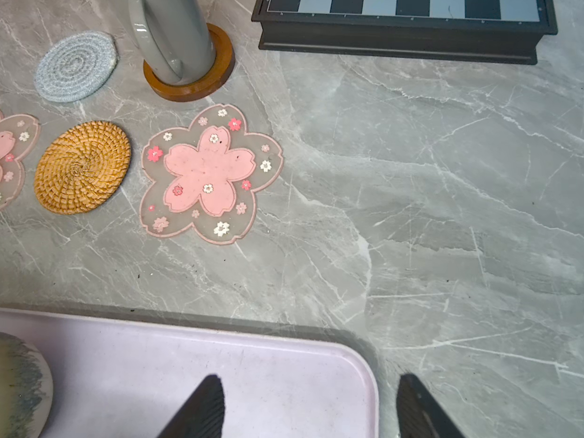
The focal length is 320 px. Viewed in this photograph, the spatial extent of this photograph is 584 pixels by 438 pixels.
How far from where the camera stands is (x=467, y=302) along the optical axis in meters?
0.259

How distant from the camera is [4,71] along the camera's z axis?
1.430 feet

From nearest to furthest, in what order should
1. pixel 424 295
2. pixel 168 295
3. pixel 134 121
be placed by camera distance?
pixel 424 295, pixel 168 295, pixel 134 121

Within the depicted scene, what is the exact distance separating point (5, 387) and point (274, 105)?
316 mm

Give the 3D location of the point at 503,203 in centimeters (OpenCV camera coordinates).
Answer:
(19.6, -1.3, 28.2)

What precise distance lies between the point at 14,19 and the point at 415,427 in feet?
2.174

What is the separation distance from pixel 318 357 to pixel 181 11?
322 mm

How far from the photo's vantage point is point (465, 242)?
0.275 metres

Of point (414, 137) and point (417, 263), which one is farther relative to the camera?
point (414, 137)

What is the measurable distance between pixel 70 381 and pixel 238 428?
151 millimetres

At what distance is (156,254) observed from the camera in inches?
12.40

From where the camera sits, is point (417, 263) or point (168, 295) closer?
point (417, 263)

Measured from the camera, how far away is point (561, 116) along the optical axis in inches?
11.93

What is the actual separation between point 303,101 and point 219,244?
174 mm

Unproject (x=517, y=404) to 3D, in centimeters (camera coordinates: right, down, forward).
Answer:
(17.0, 13.0, 23.1)

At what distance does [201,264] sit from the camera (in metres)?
0.305

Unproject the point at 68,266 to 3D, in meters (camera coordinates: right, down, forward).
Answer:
(-0.217, 0.043, 0.323)

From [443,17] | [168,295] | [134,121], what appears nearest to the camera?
[168,295]

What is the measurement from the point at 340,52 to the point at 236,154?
170 mm

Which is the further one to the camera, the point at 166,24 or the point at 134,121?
the point at 134,121

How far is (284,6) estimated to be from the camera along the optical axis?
0.357 metres

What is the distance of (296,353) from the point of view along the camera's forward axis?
0.263 m

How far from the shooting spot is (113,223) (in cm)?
33.3
